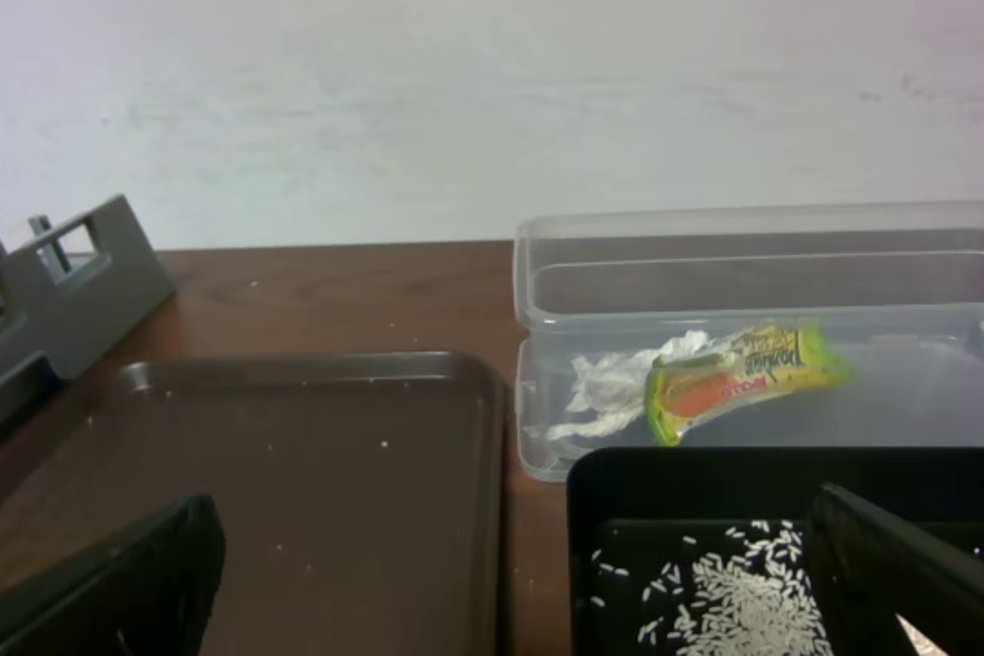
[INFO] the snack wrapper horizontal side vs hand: right
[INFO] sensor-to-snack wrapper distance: 12.0 inches
